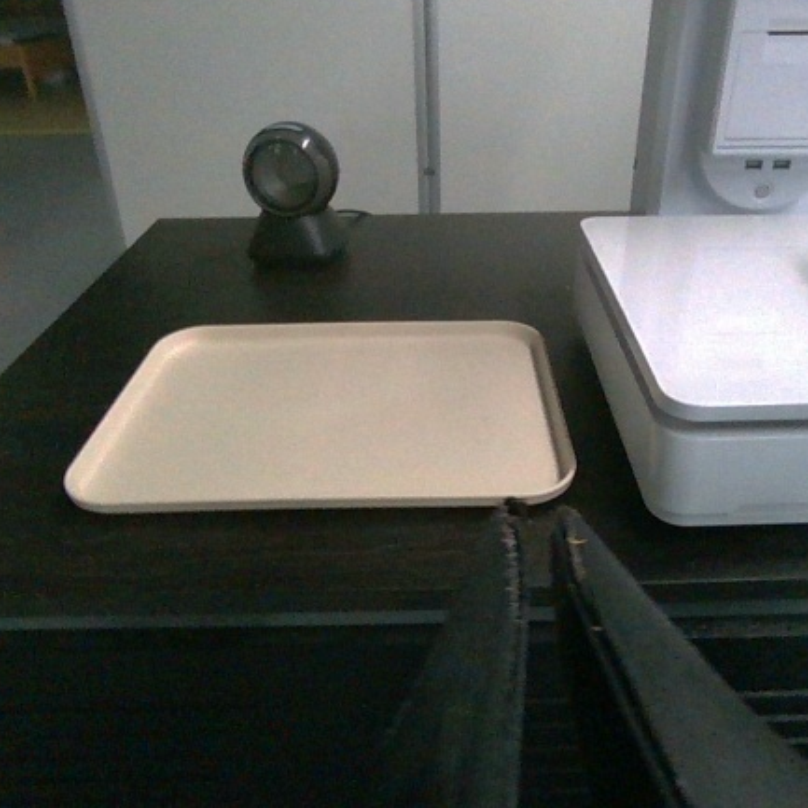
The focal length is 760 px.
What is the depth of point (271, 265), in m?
0.74
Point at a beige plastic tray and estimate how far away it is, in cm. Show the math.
Location: (321, 415)
Edges: (102, 421), (561, 411)
Span in the image = sqrt((561 - 102)^2 + (421 - 411)^2) = 459 px
True span: about 30.3 cm
Depth = focal length * true span / span in the image = 760 * 30.3 / 459 = 50.2 cm
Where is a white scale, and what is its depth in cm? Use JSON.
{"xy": [790, 445], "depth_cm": 36.7}
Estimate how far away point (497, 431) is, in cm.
49.1
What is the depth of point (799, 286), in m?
0.48
